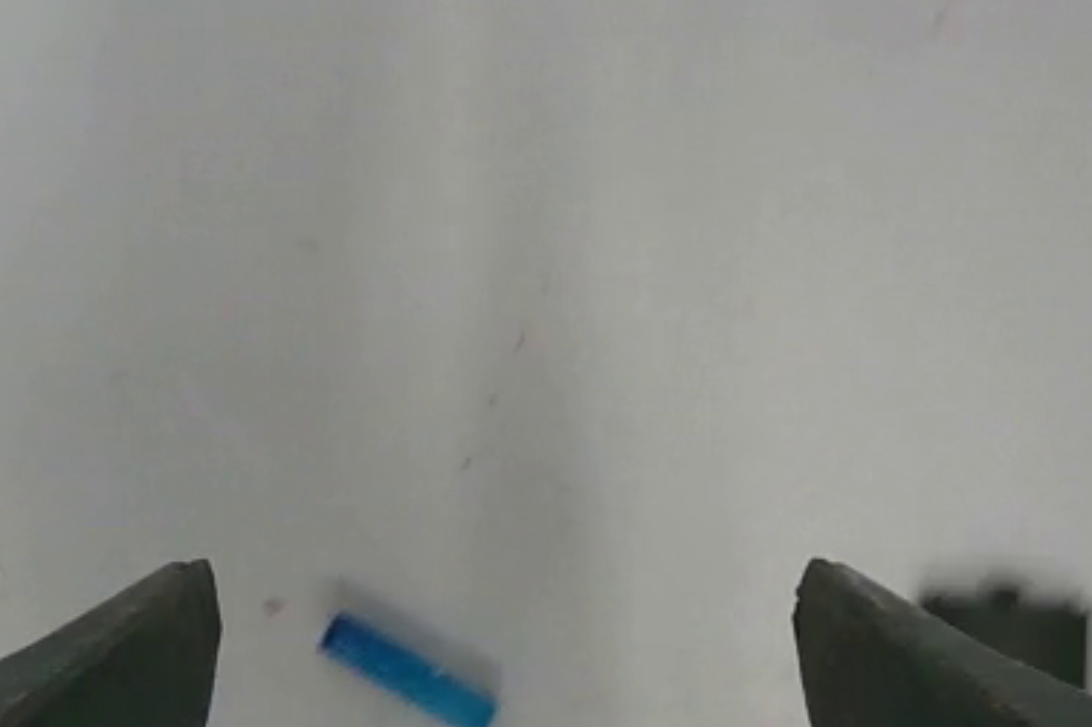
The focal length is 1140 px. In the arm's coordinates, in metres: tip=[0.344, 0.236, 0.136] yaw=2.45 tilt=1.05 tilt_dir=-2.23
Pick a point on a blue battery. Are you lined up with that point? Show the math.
Blue battery: at (357, 644)
Where the gripper would land if lowered vertically: (542, 618)
Error right in the picture ≈ -0.043 m
Error up in the picture ≈ -0.006 m
Picture right, in the arm's axes = (cos(yaw), sin(yaw)) = (cos(2.45), sin(2.45)) = (-0.770, 0.638)
Picture up, in the arm's axes = (-sin(yaw), cos(yaw)) = (-0.638, -0.770)
Move = error right × picture right + error up × picture up = -0.043 × (-0.770, 0.638) + (-0.006) × (-0.638, -0.770) = (0.037, -0.023) m
New position = tip + move = (0.344, 0.236) + (0.037, -0.023) = (0.381, 0.213) m
Distance to move = √(0.037² + (-0.023)²) = 0.044 m
Lined up (within 0.02 m)? 0.044 ≥ 0.02, so no
